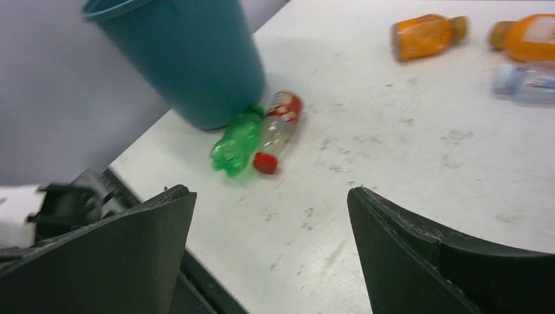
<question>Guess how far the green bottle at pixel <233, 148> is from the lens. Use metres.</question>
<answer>The green bottle at pixel <233, 148> sits about 0.447 metres away.</answer>
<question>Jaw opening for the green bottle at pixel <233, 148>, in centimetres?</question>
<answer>5.8 centimetres, roughly.</answer>
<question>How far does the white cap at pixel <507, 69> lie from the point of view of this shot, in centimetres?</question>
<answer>The white cap at pixel <507, 69> sits about 38.0 centimetres away.</answer>
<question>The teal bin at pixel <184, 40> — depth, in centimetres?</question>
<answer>I'd estimate 40.4 centimetres.</answer>
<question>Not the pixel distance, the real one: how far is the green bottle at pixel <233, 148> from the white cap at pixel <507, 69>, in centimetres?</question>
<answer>Just about 40.0 centimetres.</answer>
